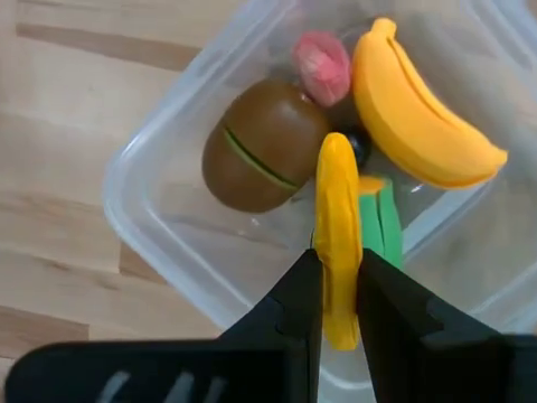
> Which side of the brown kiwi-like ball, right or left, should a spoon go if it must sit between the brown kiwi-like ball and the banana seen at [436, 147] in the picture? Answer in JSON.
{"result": "right"}
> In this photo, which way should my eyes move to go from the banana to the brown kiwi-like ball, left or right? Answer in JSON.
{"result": "left"}
